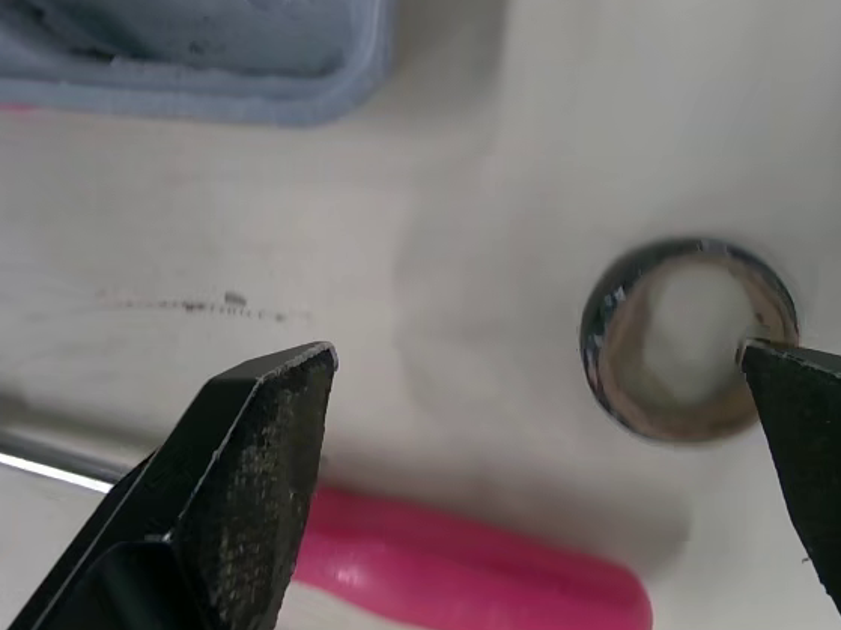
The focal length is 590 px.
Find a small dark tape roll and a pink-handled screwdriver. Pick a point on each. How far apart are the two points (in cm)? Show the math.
Small dark tape roll: at (689, 337), depth ≈ 11.4 cm
Pink-handled screwdriver: at (467, 602), depth ≈ 11.5 cm
Gap in the image plane ≈ 6.7 cm
Depth gap = 11.5 - 11.4 = 0.1 cm
Total distance = sqrt(gap in the image plane^2 + depth gap^2) = sqrt(6.7^2 + 0.1^2) = 6.7 cm
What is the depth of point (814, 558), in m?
0.081
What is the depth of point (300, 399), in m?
0.084
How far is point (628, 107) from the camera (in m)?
0.103
